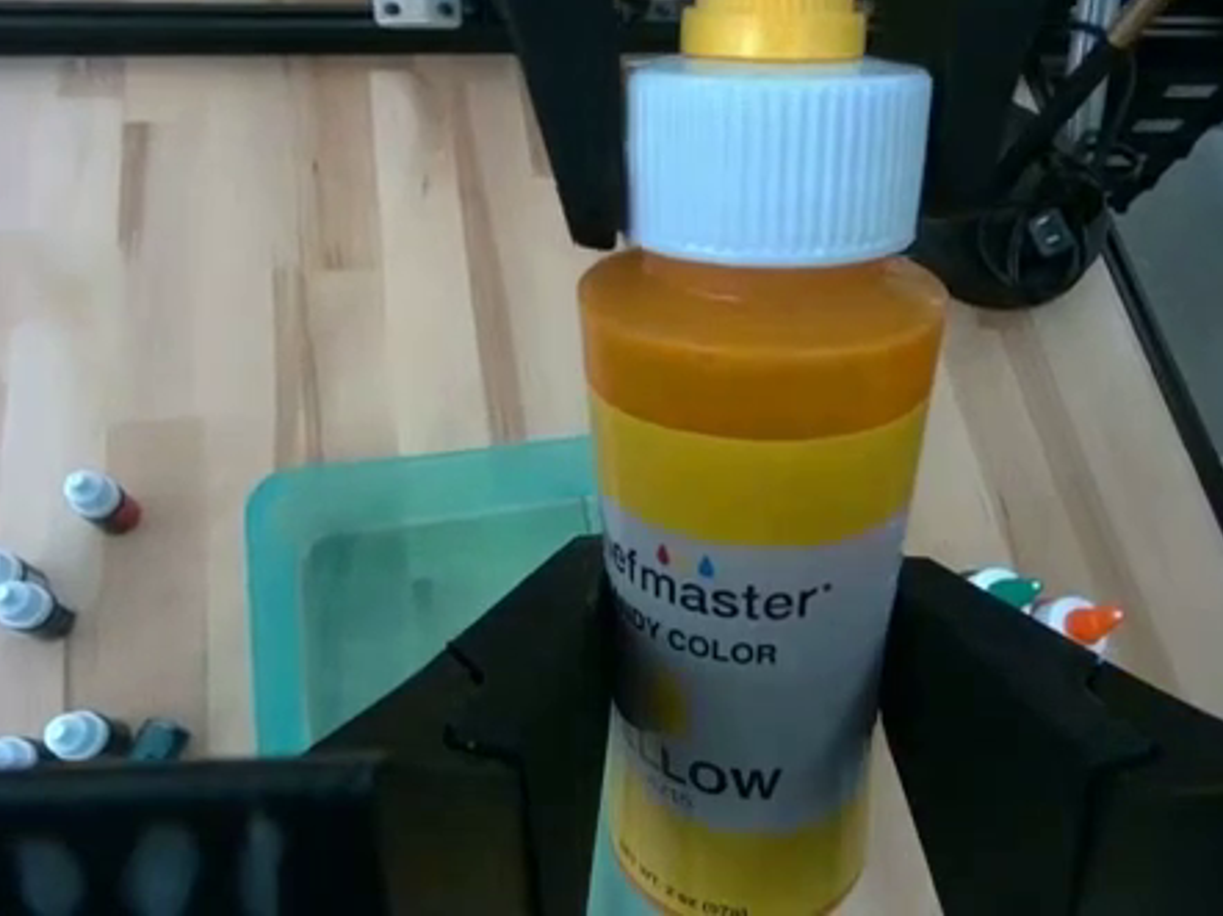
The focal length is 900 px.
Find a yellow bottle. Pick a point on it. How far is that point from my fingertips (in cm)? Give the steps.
Where the fingertips would meet: at (755, 583), depth ≈ 11.0 cm
Yellow bottle: at (759, 322), depth ≈ 7.2 cm
Ahead = object depth - fingertip depth = 7.2 - 11.0 = -3.8 cm
Right of the fingertips ≈ -0.3 cm
Down from the fingertips ≈ -2.7 cm
Total distance = √(ahead² + right² + down²) = √((-3.8)² + (-0.3)² + (-2.7)²) = 4.7 cm
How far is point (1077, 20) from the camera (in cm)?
58.8
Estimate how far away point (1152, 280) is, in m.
1.779
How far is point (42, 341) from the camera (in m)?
0.430
